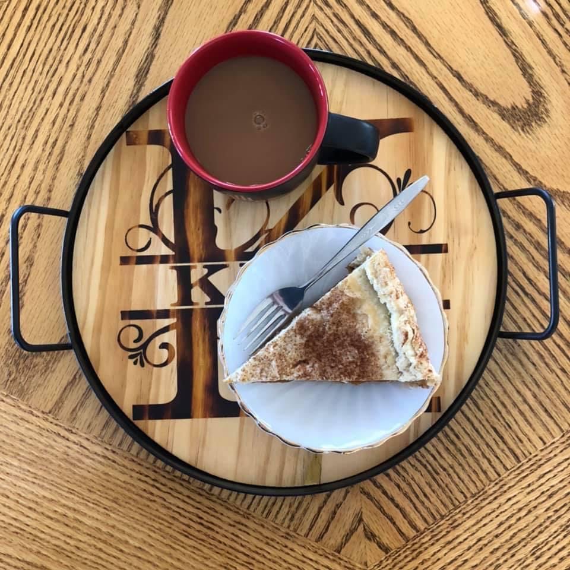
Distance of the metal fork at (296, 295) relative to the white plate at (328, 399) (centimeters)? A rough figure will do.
Straight-line distance, the white plate at (328, 399) to the metal fork at (296, 295): 8 cm.
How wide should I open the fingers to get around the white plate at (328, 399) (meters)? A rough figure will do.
The white plate at (328, 399) is roughly 0.16 m across.
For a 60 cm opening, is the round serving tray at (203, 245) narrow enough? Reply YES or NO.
YES
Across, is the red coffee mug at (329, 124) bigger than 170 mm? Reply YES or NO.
NO
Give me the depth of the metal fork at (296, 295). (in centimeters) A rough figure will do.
From where the picture was taken, the metal fork at (296, 295) is about 56 cm away.
